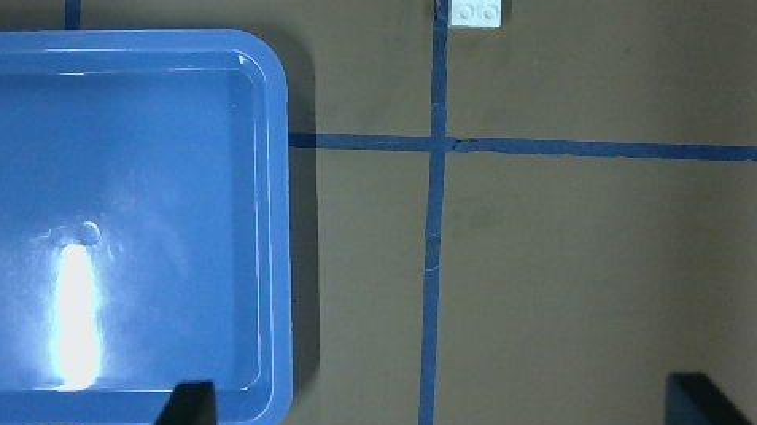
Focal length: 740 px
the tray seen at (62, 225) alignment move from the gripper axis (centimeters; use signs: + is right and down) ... (-22.9, 4.6)
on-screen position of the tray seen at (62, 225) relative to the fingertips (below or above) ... above
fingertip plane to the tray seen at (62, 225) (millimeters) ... 336
